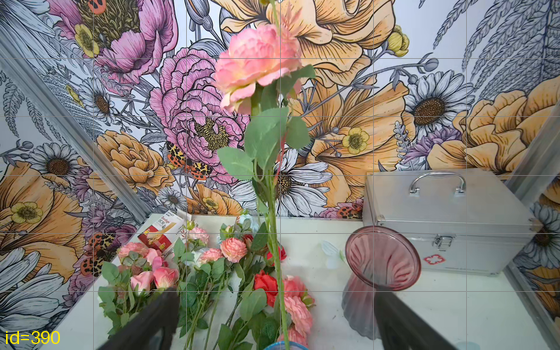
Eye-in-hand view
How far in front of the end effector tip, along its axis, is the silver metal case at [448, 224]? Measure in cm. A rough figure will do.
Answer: 24 centimetres
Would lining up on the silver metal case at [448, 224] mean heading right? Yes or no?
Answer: yes
